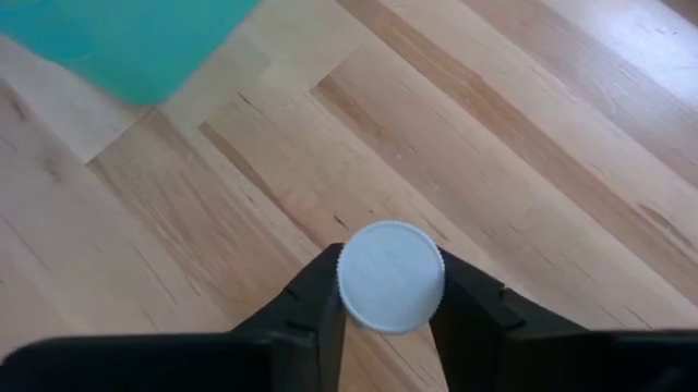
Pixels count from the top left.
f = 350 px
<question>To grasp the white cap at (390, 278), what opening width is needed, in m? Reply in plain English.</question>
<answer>Somewhere near 0.026m.</answer>
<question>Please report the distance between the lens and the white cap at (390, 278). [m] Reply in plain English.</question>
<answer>Somewhere near 0.085m.</answer>
